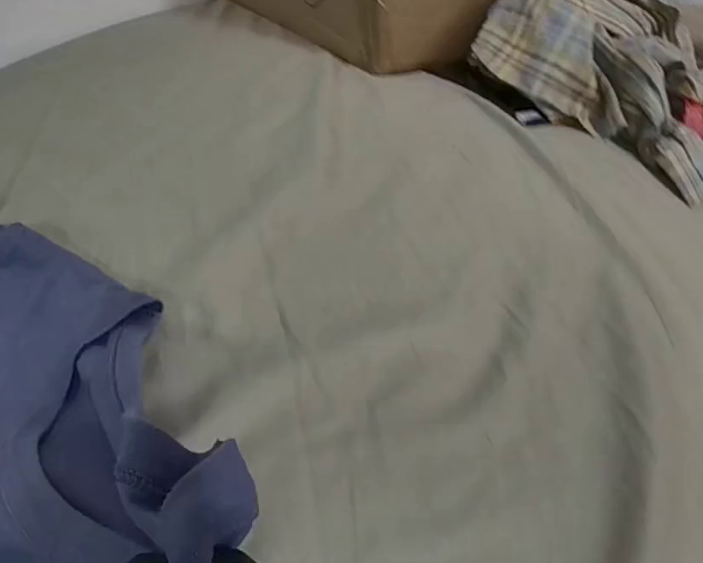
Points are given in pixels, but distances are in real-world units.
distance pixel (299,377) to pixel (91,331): 11.4 cm
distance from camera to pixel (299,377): 23.5 cm
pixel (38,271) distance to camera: 25.6 cm
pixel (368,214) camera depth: 32.9 cm
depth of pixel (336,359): 24.4 cm
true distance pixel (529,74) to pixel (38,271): 45.8 cm
